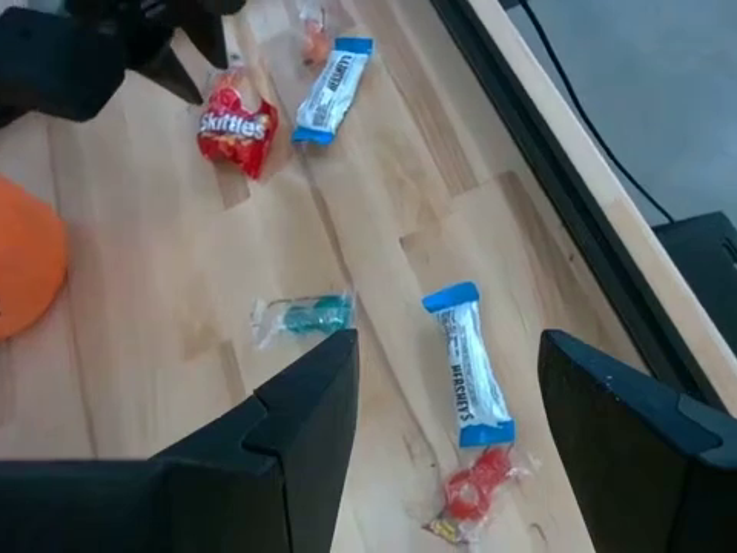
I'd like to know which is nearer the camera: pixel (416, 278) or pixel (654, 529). pixel (654, 529)
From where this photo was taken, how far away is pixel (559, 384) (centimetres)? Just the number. 9.1
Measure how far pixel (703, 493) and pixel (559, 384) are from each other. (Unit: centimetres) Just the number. 3.8
